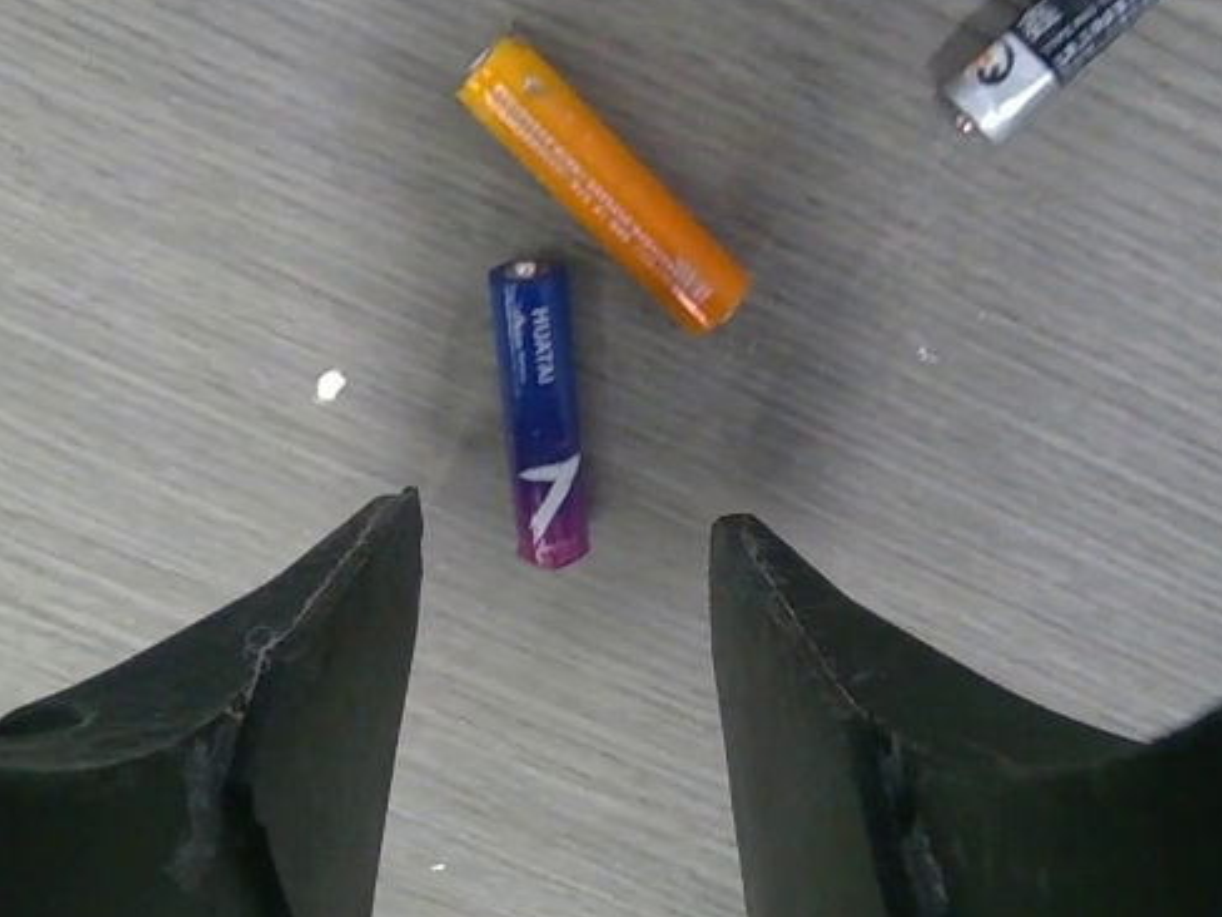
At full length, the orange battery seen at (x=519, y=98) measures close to 4.3 cm.
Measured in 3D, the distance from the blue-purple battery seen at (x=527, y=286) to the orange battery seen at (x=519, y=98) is 2.3 cm.
